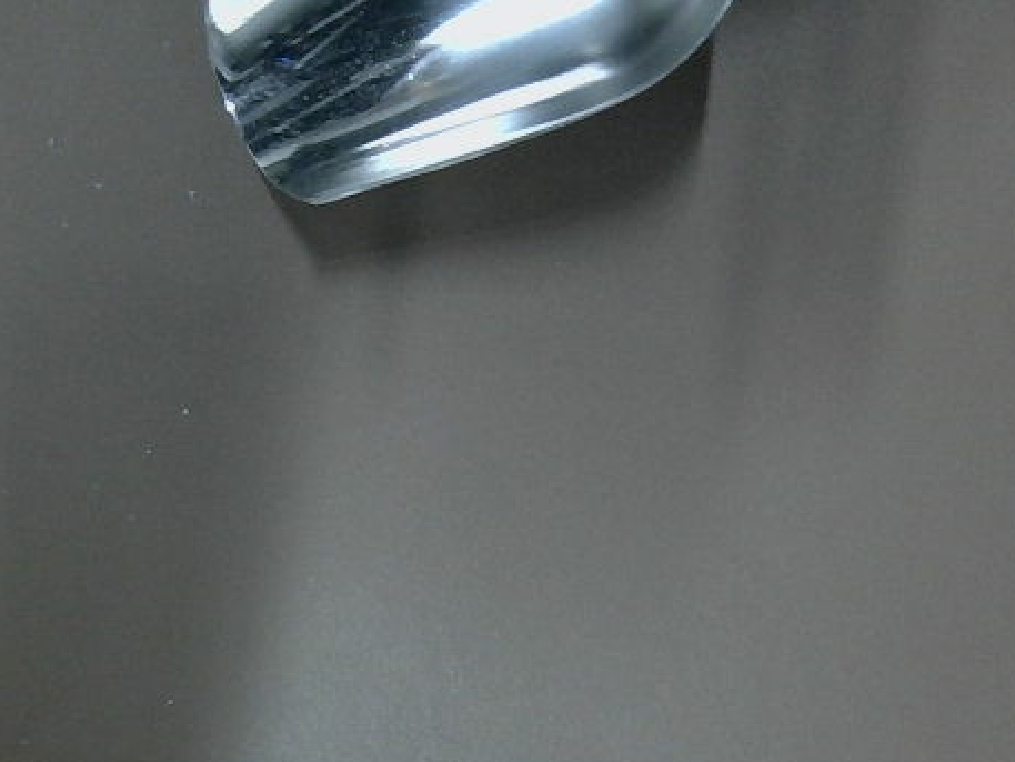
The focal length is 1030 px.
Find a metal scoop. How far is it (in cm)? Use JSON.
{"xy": [403, 32], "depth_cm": 27.0}
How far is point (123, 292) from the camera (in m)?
0.30
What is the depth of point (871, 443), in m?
0.29
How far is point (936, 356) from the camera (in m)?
0.29
